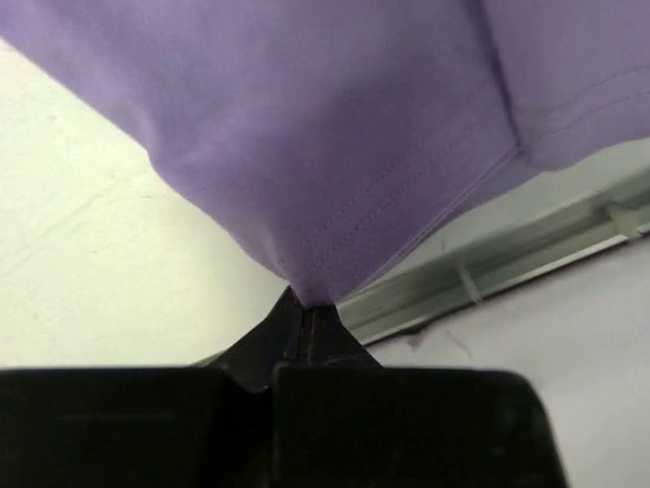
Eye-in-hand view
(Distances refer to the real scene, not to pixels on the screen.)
**Any idea how far the spot at pixel (580,159) is from the spot at pixel (251,282)?**
12.5 cm or so.

**What's the distance from my viewpoint to the spot at pixel (357,186)?**
12.3 cm, roughly.

**how far away is the spot at pixel (56,272) from the camera in this shot**
I'd say 17.1 cm.

**distance from camera to the spot at pixel (384,52)?**
10.9 cm from the camera.

**Work out how far the spot at pixel (623,385) is from the camera's viewpoint.**
The spot at pixel (623,385) sits about 23.3 cm away.

**Report the point-to-point distance between the spot at pixel (384,52) and the spot at pixel (169,128).**
I'd say 6.4 cm.

**distance camera the spot at pixel (251,282)**
17.7 cm.

**Any idea how far the spot at pixel (623,385) is from the spot at pixel (357,186)?**
21.4 cm

